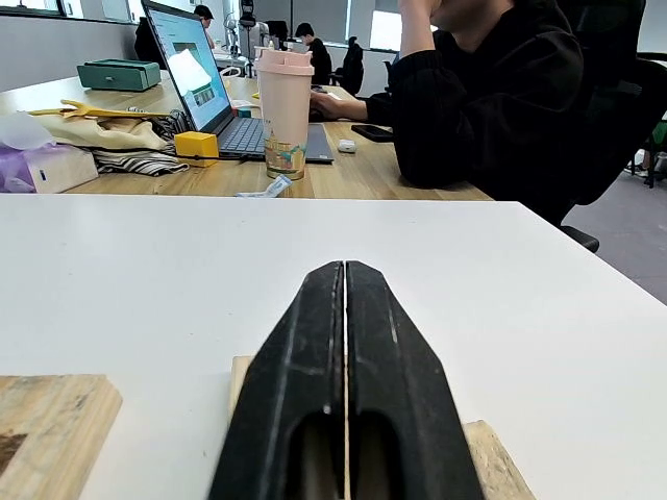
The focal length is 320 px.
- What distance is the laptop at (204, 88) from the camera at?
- 686 millimetres
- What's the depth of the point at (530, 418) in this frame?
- 206 millimetres
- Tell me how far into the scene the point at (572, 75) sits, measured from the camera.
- 532 millimetres
